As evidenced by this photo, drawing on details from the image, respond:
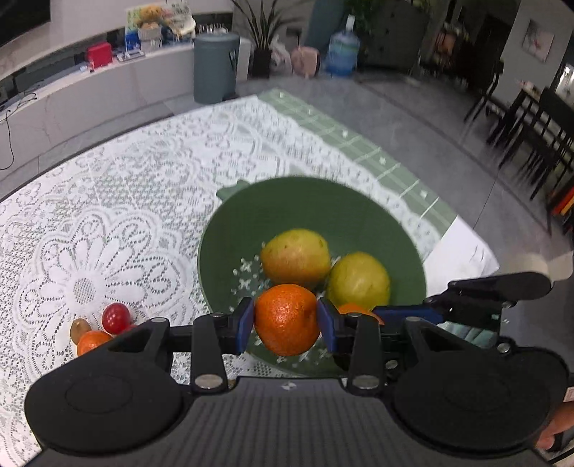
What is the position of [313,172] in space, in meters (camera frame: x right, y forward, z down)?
(0.039, 0.405, -0.104)

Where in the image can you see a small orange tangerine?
(92, 341)

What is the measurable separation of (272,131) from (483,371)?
48.1 cm

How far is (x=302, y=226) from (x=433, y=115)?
7.656 feet

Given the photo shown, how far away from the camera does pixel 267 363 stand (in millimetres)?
154

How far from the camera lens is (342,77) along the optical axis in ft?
6.558

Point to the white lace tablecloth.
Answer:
[126, 187]

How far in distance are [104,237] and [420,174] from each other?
1.380 m

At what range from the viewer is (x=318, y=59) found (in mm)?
1737

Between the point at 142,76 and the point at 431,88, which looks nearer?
the point at 142,76

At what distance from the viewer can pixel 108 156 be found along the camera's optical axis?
14.34 inches

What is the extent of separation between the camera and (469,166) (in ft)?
4.852

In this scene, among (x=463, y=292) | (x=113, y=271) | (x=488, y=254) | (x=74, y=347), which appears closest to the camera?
(x=463, y=292)

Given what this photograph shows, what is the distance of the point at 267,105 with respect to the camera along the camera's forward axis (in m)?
0.532

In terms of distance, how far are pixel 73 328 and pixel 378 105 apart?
2077mm

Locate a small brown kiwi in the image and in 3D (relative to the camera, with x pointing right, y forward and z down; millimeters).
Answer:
(80, 329), at (-198, 187, 85)

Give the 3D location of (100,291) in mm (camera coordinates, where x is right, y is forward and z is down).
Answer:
(-205, 236, 56)

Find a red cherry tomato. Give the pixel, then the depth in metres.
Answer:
(116,317), 0.203 metres

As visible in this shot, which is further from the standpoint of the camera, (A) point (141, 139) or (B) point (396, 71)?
(B) point (396, 71)

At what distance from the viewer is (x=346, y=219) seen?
28.8cm

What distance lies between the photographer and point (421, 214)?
0.396 metres

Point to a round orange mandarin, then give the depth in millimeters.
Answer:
(287, 318), 139 millimeters
